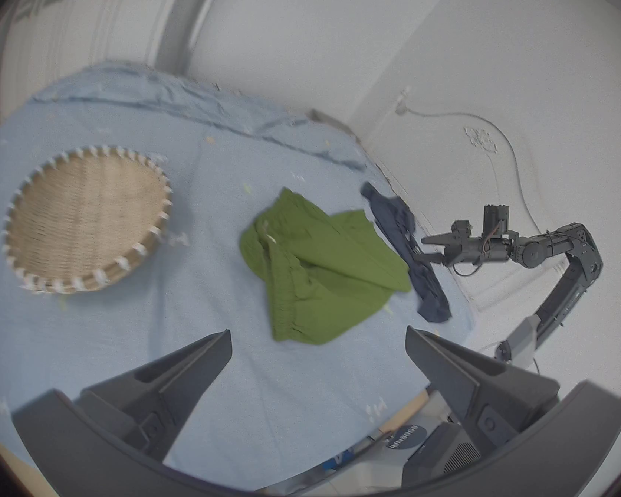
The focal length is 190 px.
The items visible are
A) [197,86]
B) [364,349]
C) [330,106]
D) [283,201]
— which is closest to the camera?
[364,349]

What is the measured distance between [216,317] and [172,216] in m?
0.201

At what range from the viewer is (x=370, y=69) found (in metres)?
1.259

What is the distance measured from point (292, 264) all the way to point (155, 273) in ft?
0.690

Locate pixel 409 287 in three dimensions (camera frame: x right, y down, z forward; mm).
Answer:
(298, 119, 534)

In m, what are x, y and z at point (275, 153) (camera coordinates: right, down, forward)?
(-0.127, -0.336, 0.632)

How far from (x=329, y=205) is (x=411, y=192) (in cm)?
72.6

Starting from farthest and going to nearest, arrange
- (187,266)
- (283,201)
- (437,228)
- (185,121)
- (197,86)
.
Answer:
1. (437,228)
2. (197,86)
3. (185,121)
4. (283,201)
5. (187,266)

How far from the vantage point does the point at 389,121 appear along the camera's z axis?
1164 mm

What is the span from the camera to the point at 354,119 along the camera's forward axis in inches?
63.04

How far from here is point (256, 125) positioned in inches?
24.90

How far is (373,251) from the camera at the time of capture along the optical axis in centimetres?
54.3

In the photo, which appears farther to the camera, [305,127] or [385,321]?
[305,127]

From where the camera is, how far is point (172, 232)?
0.949 ft

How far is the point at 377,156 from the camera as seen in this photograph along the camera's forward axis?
126.2cm

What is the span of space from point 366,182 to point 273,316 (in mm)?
833

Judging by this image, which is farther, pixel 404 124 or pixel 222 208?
pixel 404 124

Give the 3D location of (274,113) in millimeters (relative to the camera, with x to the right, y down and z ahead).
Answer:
(-164, -585, 721)

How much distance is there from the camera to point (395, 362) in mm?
359

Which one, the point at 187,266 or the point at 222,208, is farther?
the point at 222,208

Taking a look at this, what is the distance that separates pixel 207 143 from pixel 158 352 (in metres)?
0.539

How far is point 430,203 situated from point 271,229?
0.944 m

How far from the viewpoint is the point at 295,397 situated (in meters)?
0.239
